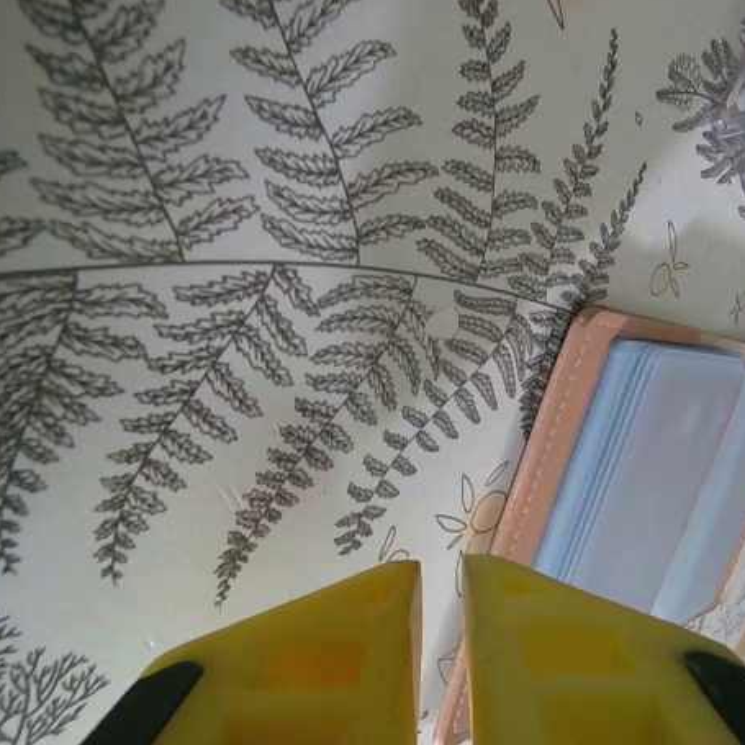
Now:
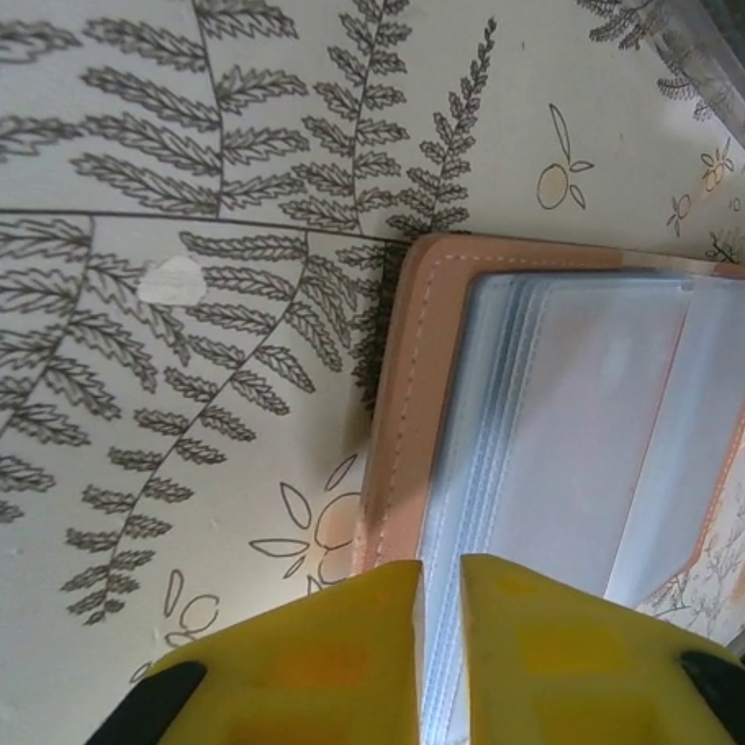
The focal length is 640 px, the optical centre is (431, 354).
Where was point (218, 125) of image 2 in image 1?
[489, 224]
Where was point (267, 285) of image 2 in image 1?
[489, 331]
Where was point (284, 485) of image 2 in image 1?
[464, 476]
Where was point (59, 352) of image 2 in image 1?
[379, 361]
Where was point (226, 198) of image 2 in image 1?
[482, 271]
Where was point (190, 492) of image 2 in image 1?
[415, 469]
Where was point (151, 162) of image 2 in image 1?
[452, 246]
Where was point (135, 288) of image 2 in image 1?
[424, 324]
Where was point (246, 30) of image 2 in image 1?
[516, 167]
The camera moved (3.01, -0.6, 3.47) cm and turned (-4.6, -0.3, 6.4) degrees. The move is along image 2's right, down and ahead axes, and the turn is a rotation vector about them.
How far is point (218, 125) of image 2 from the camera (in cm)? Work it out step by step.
Same point in image 1: (489, 224)
Lens distortion: small
Without the rotation = (489, 224) rotated by (4.6, 0.3, -6.4) degrees = (476, 164)
Parallax in x = 476 - 218 = 258 px
Pixels from centre = 476 - 431 = 45 px
Depth = (focal length * move right - pixels from centre * move ahead) / parallax = (640 * 3.01 - 45 * 3.47) / 258 = (1926.4 - 156.15) / 258 = 1770.25 / 258 = 6.9 cm
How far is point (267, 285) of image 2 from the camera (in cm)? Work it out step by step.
Same point in image 1: (489, 331)
Lens distortion: small
Without the rotation = (489, 331) rotated by (4.6, 0.3, -6.4) degrees = (487, 273)
Parallax in x = 487 - 267 = 220 px
Pixels from centre = 487 - 431 = 56 px
Depth = (focal length * move right - pixels from centre * move ahead) / parallax = (640 * 3.01 - 56 * 3.47) / 220 = (1926.4 - 194.32) / 220 = 1732.08 / 220 = 7.9 cm
